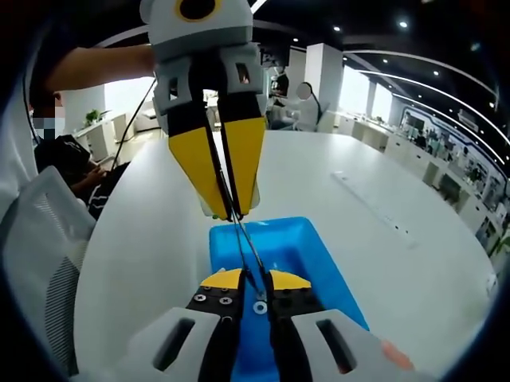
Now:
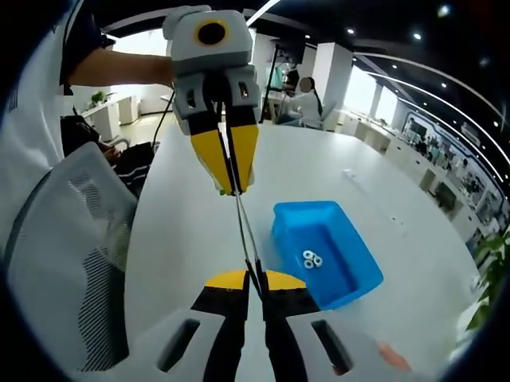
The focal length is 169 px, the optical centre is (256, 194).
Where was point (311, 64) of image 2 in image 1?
[302, 68]
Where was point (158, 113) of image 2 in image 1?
[153, 129]
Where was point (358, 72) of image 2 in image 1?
[350, 71]
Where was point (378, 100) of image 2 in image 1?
[373, 98]
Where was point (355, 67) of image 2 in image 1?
[346, 66]
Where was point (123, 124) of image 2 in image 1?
[118, 142]
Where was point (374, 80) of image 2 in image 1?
[367, 78]
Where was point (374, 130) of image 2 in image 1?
[372, 129]
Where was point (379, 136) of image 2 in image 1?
[377, 134]
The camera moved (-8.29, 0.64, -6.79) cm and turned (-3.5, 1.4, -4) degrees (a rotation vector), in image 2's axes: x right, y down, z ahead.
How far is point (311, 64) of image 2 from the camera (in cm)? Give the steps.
In image 1: (302, 68)
Lens distortion: too large to triangulate
Depth: about 315.7 cm
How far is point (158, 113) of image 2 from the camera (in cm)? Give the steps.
In image 1: (153, 129)
Lens distortion: too large to triangulate
Depth: about 340.1 cm
